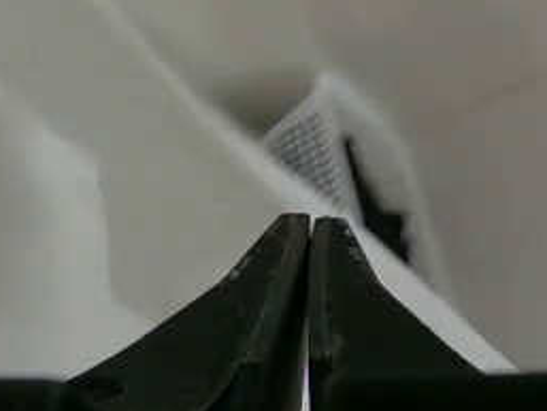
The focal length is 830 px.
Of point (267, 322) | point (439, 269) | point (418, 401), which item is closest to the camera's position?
point (418, 401)

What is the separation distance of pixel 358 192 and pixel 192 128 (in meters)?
0.197

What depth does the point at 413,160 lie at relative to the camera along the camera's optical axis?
40.82 inches

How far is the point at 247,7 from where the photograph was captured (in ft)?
2.425

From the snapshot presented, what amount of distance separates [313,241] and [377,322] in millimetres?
35

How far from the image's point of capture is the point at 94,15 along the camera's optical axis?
27.57 inches

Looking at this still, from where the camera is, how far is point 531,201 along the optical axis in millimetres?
953

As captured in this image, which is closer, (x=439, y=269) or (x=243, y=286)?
(x=243, y=286)

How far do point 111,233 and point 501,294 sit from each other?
0.506 metres

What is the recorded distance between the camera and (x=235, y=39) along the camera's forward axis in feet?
2.575

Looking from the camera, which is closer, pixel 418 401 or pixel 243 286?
pixel 418 401

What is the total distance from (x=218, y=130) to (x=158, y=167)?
0.467 feet

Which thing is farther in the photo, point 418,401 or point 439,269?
point 439,269

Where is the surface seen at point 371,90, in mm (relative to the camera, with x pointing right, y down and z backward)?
(111, -130, -925)

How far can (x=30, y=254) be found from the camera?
1.794ft

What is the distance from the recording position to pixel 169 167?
73.2cm

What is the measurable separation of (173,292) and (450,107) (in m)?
0.478

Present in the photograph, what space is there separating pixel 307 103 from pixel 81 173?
0.988 feet

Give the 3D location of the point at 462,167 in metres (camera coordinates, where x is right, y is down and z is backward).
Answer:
(0.233, -0.048, -1.006)

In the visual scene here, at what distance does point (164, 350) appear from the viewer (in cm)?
8.8

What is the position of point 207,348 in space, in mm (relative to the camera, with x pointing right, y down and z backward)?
(-7, 15, -88)

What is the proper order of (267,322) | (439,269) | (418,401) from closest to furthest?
(418,401) → (267,322) → (439,269)

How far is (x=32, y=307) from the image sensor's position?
0.530m
